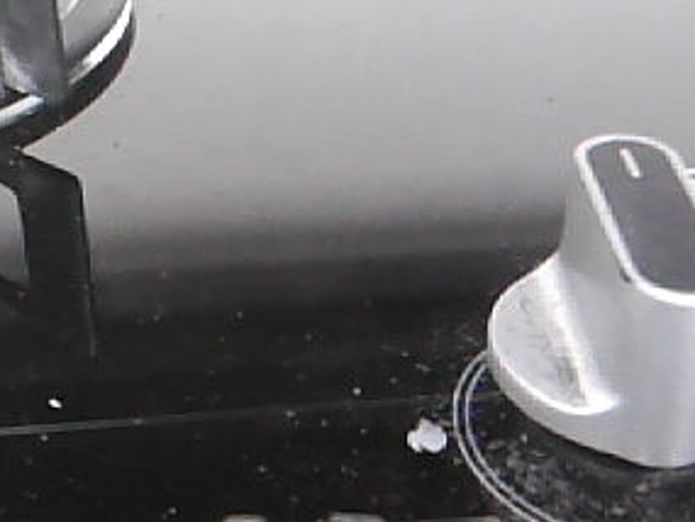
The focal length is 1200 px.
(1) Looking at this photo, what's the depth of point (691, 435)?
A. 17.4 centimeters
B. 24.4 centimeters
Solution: A.
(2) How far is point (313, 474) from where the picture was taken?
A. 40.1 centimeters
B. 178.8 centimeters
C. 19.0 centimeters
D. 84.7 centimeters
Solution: C.
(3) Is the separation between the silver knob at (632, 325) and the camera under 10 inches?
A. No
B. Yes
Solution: B.
